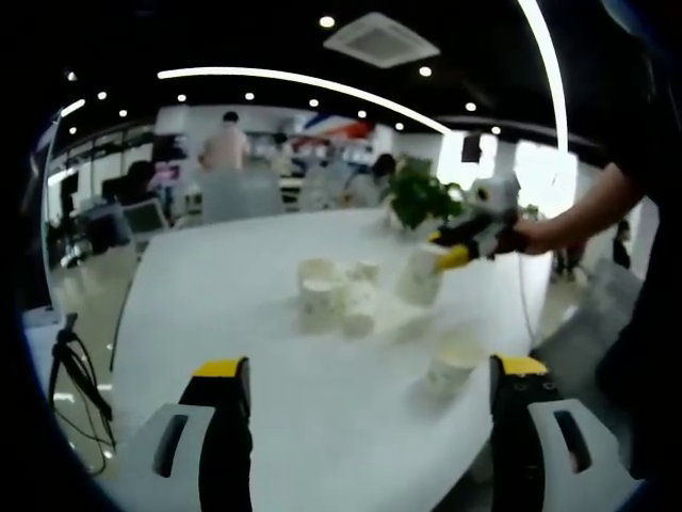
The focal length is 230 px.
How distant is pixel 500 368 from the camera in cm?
8.7

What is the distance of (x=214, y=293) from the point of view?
0.431 meters

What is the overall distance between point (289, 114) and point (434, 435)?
18.837 feet

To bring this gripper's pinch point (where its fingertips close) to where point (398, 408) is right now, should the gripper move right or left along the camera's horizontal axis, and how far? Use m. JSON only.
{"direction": "right", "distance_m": 0.047}

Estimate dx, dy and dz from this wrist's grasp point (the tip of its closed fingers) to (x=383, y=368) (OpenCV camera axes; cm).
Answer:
(3.1, 11.2, 19.8)

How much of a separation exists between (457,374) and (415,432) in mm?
92

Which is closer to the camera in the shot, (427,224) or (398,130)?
(427,224)

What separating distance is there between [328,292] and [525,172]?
17.830 feet

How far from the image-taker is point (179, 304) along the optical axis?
0.366m

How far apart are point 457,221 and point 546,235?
0.541 feet

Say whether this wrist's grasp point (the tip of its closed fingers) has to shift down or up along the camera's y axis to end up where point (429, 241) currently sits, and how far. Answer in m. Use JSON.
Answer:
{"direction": "up", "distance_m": 0.085}

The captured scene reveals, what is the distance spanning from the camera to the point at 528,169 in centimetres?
377.9

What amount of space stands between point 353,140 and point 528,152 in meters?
4.391

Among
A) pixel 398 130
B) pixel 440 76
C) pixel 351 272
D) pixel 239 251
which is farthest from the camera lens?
pixel 398 130

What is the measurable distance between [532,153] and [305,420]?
5.724m

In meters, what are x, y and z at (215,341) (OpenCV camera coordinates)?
(-0.254, 0.135, 0.309)

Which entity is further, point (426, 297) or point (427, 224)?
point (427, 224)

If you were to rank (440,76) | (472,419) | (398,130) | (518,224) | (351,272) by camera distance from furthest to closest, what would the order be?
(398,130)
(440,76)
(351,272)
(518,224)
(472,419)

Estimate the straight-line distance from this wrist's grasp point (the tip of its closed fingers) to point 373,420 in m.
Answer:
0.186

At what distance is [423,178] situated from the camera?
2.813 feet

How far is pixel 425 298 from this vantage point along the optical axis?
33.1 cm

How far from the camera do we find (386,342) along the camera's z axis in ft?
1.238

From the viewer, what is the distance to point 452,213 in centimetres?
85.5

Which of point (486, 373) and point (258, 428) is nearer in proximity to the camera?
point (258, 428)

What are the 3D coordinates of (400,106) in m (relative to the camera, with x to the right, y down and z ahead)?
(0.738, -3.266, 3.895)

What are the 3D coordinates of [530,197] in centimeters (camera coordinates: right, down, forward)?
(363.9, -142.3, 388.4)

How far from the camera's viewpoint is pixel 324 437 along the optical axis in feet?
0.674
